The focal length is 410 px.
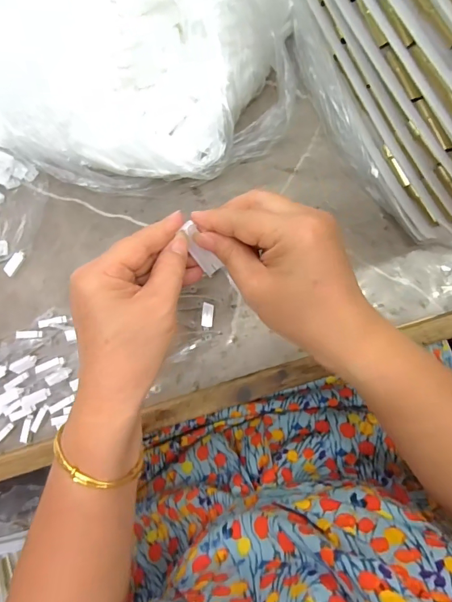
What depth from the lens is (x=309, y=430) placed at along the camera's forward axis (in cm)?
41.4

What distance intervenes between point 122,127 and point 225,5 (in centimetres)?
12.6

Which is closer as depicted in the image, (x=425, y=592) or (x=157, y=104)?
(x=425, y=592)

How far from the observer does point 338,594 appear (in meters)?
0.238

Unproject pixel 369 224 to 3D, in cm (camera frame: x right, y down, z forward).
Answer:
(13.2, -7.2, 38.5)

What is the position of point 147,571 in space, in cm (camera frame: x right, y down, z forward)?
(-7.2, 24.5, 39.6)

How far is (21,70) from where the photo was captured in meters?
0.333

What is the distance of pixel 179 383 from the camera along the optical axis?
0.382m

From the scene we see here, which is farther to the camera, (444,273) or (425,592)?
(444,273)

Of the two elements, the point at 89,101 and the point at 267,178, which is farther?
the point at 267,178

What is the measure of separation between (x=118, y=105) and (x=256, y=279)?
214mm

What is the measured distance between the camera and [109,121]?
0.342 meters

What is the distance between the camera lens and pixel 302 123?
1.288 ft

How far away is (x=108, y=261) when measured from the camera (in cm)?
23.7

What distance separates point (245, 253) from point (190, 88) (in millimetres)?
176

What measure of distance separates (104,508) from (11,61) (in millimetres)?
363

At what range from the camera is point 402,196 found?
0.347 meters

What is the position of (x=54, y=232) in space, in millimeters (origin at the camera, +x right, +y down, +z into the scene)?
(-169, -68, 396)

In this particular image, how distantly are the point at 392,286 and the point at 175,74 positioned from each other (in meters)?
0.267

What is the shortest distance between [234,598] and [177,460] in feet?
0.624

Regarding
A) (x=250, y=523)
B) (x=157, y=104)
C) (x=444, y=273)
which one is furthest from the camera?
(x=444, y=273)

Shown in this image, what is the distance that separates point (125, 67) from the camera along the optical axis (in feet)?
1.080

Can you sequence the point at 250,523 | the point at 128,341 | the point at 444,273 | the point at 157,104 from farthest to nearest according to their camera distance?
the point at 444,273 → the point at 157,104 → the point at 250,523 → the point at 128,341
